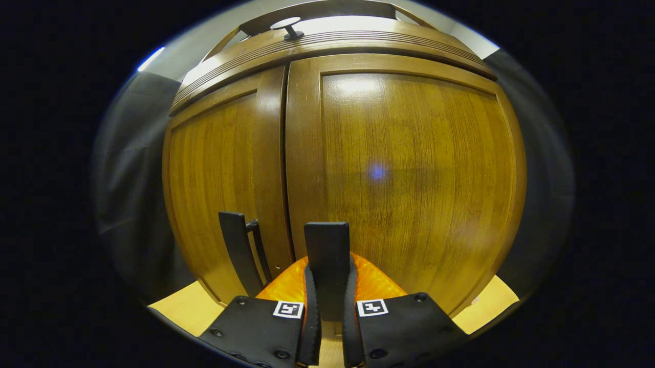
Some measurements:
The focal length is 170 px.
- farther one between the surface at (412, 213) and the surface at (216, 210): The surface at (216, 210).
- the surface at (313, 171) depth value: 13.0 cm.
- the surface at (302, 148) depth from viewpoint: 12.9 cm.
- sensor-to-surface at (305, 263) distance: 11.1 cm.
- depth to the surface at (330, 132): 12.5 cm.
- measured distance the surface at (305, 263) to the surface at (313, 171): 8.2 cm.
